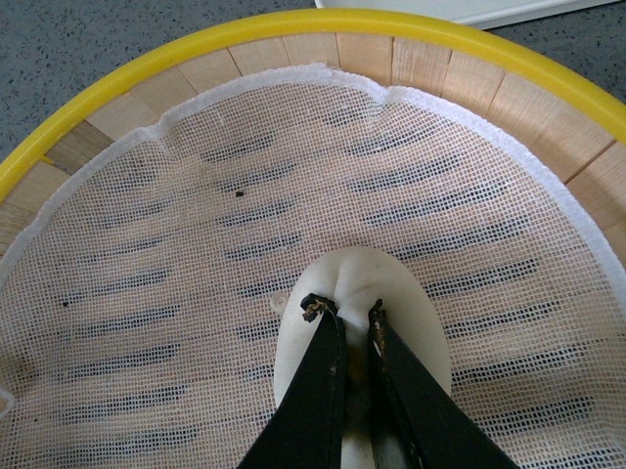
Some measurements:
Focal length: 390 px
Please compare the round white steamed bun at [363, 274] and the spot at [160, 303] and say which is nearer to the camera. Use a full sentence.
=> Comparing the round white steamed bun at [363, 274] and the spot at [160, 303], the smaller distance from the camera belongs to the round white steamed bun at [363, 274].
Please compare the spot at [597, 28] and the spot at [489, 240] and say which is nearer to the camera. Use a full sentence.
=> Comparing the spot at [597, 28] and the spot at [489, 240], the smaller distance from the camera belongs to the spot at [489, 240].
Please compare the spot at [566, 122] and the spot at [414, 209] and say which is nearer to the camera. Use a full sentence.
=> Comparing the spot at [566, 122] and the spot at [414, 209], the smaller distance from the camera belongs to the spot at [566, 122].
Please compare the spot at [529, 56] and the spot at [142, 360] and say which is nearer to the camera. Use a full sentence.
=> Comparing the spot at [529, 56] and the spot at [142, 360], the smaller distance from the camera belongs to the spot at [529, 56].
